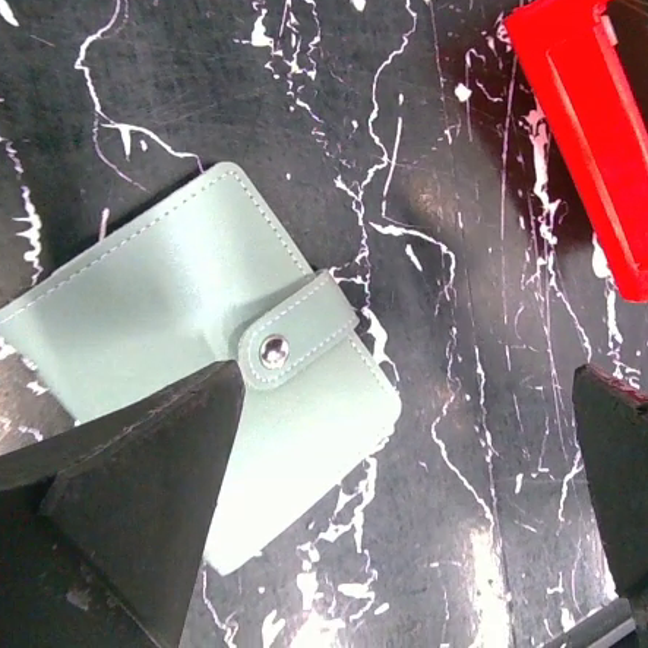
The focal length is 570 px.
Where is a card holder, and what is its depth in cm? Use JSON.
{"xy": [201, 283], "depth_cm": 16.6}
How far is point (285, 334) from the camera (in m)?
0.177
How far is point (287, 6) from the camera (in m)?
0.181
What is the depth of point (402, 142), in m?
0.206
